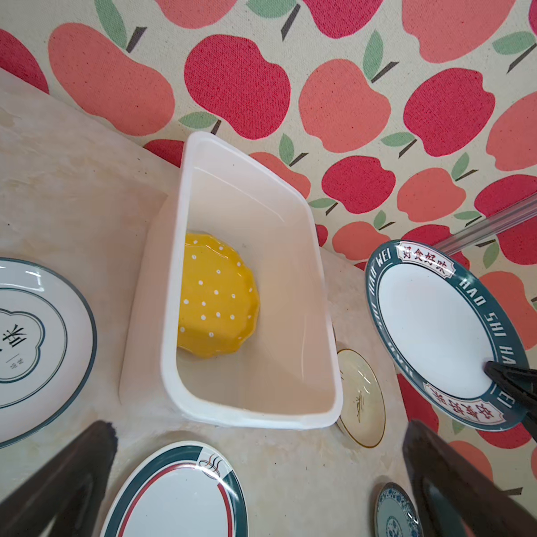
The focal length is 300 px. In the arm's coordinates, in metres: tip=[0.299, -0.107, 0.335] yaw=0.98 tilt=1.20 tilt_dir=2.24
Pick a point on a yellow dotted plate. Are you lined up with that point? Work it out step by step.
Yellow dotted plate: at (215, 302)
Where the gripper would land if lowered vertically: (58, 480)
Gap right in the picture ≈ 0.146 m
Gap up in the picture ≈ 0.223 m
Picture right, in the arm's axes = (cos(yaw), sin(yaw)) = (cos(0.98), sin(0.98)) = (0.557, 0.830)
Picture up, in the arm's axes = (-sin(yaw), cos(yaw)) = (-0.830, 0.557)
Move = gap right × picture right + gap up × picture up = 0.146 × (0.557, 0.830) + 0.223 × (-0.830, 0.557) = (-0.104, 0.245) m
New position = tip + move = (0.299, -0.107) + (-0.104, 0.245) = (0.195, 0.138) m
Length of the move = √((-0.104)² + 0.245²) = 0.266 m
Lined up (within 0.02 m)? 0.266 ≥ 0.02, so no
